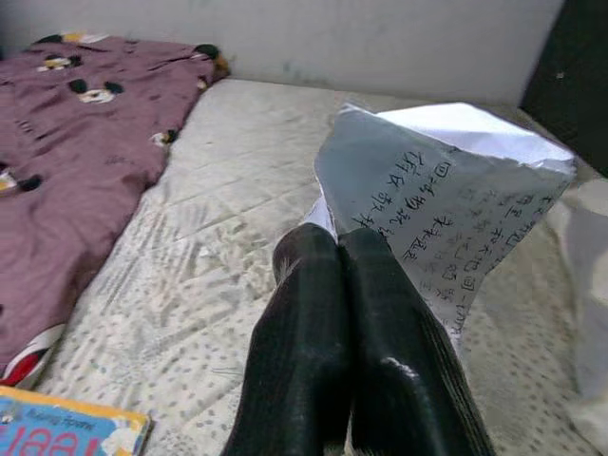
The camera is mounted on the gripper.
distance from camera to the crumpled paper at <447, 190>:
110mm
camera-to-spot at <59, 274> distance:
510mm
nearest to cam (the spot at <25, 180>|the spot at <71, 389>):
the spot at <71, 389>
the spot at <557, 424>/the spot at <580, 227> farther from lens:
the spot at <580, 227>
sensor-to-spot at <401, 186> distance:
110mm
